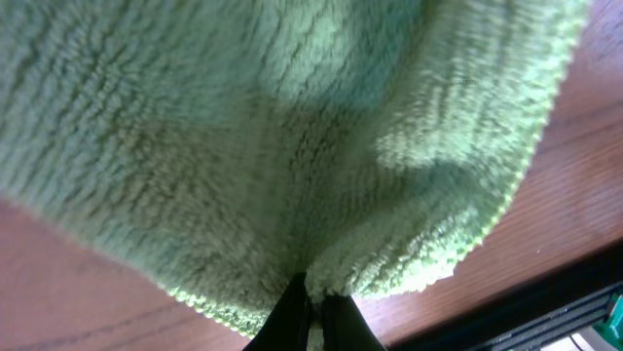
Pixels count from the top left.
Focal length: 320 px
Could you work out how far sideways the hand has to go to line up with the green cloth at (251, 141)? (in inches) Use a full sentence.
The side offset from the fingertips to the green cloth at (251, 141) works out to 0.7 inches left.

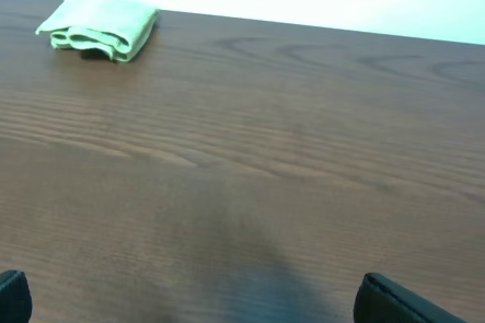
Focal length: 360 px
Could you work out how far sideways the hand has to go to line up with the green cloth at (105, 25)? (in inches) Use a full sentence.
The side offset from the fingertips to the green cloth at (105, 25) works out to 4.0 inches left.

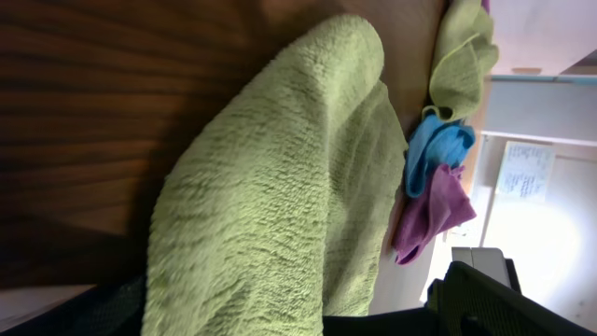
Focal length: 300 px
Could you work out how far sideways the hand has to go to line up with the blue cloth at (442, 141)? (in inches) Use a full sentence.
The side offset from the fingertips to the blue cloth at (442, 141) works out to 8.1 inches right.

